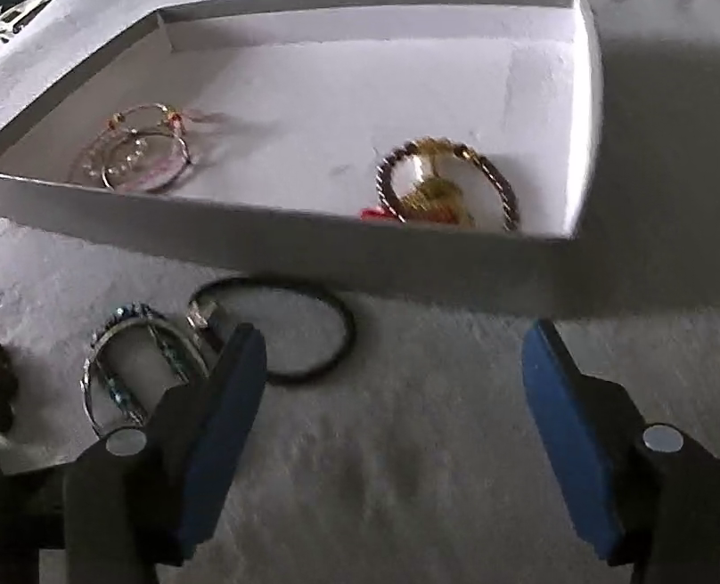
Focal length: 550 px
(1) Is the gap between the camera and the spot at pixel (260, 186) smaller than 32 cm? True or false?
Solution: True
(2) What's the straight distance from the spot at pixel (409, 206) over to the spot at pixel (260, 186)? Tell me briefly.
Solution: About 7.1 cm, straight-line.
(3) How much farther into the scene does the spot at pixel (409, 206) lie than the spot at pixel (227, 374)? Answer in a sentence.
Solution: Depth difference is 9.7 cm.
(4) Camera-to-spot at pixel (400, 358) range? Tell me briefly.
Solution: 16.3 cm, roughly.
